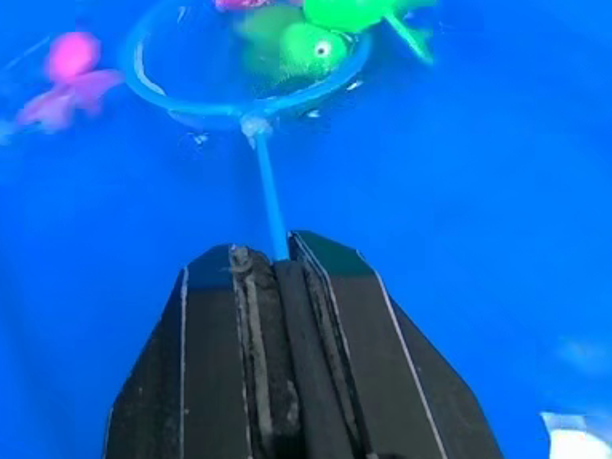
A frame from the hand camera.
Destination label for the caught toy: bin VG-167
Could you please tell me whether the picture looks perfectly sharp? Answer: No, the picture is rather soft, and several of the items near the top are blurry.
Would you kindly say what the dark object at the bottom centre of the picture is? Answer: It appears to be the gripper, with dark jaws holding a thin handle.
If you measured straight from the green fish at [290, 45] to pixel [398, 47] with a ruler, what would you get, in cm? Digits only. Answer: 3.4
Depth reading at pixel [18, 56], in cm? Digits only. Answer: 20.6
Along the viewing direction, how far away is the green fish at [290, 45], in cm? Digits only. Answer: 17.4
Does the gap between the lens and pixel [331, 72] exceed 10 cm? (Y/N) Answer: Y
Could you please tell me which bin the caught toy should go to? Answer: The caught toy should go to bin VG-167.
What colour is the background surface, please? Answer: The background surface is bright blue.
